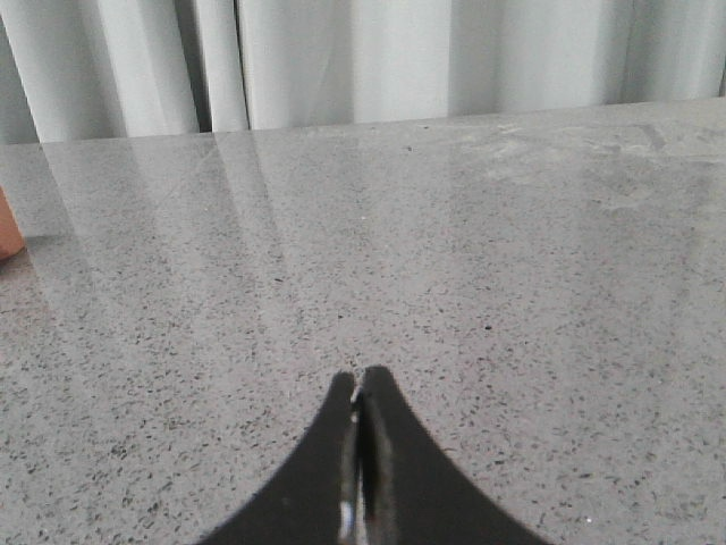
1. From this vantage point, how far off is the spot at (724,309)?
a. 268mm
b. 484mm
a
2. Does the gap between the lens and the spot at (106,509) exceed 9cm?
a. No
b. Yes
b
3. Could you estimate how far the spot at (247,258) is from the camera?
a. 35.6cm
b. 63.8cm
a
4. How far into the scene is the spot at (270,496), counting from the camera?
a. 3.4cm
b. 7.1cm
b
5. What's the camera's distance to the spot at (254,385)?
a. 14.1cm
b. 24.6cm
b
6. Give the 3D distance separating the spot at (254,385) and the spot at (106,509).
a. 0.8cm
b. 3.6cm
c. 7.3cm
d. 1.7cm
c
